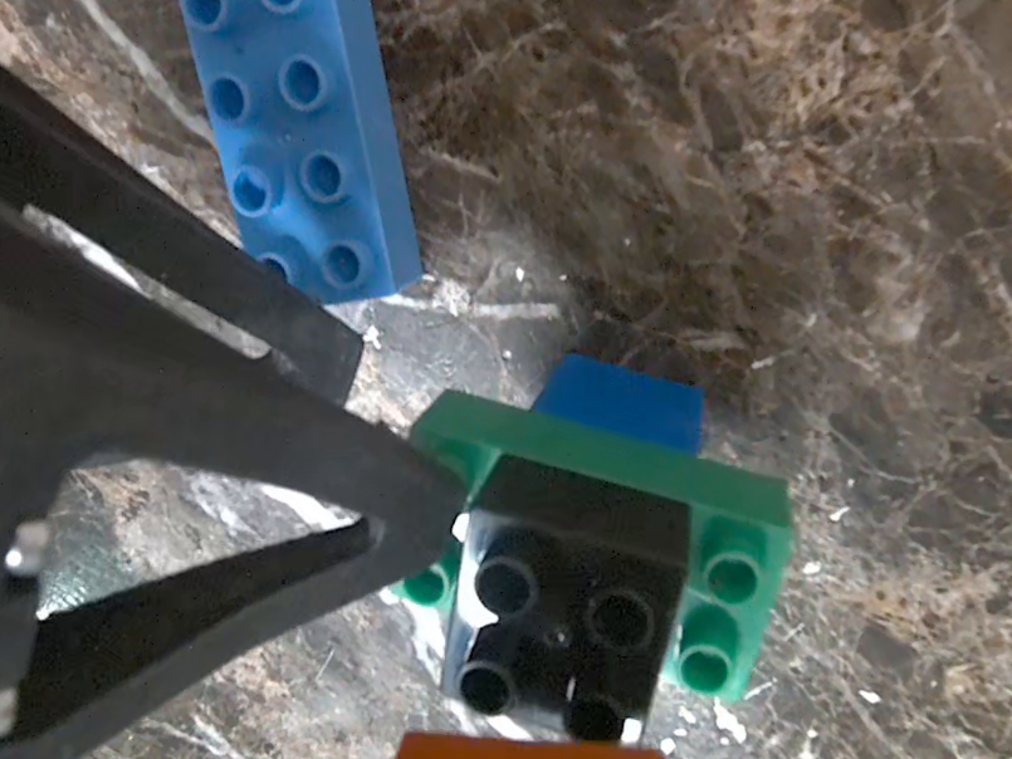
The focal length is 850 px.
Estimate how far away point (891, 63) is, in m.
0.16
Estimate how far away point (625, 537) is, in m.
0.12
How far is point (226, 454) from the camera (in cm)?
9.6
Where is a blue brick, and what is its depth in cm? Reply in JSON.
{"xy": [278, 11], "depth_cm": 15.6}
